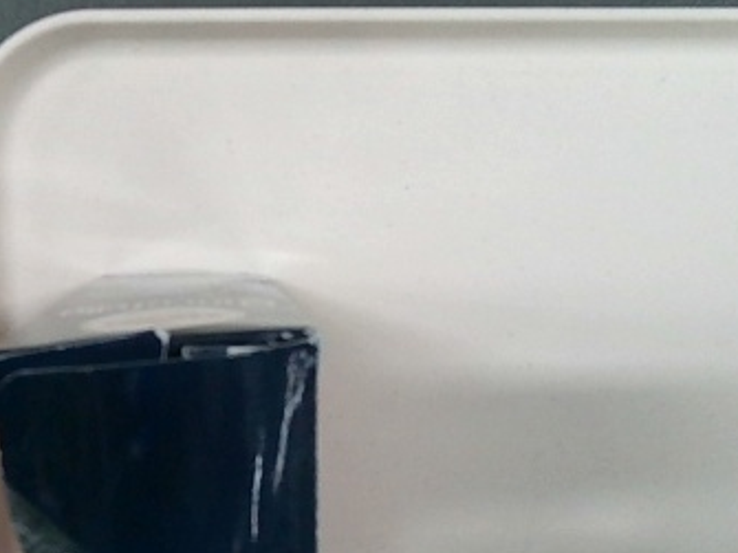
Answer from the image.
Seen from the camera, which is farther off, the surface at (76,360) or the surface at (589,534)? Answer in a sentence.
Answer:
Of the pair the surface at (76,360) and the surface at (589,534), the one farther out is the surface at (589,534).
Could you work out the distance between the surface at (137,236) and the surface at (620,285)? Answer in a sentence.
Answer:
From the surface at (137,236) to the surface at (620,285) it is 4.3 in.
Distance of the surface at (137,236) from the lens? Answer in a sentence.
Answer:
As far as I can tell, the surface at (137,236) is 7.4 in from the camera.
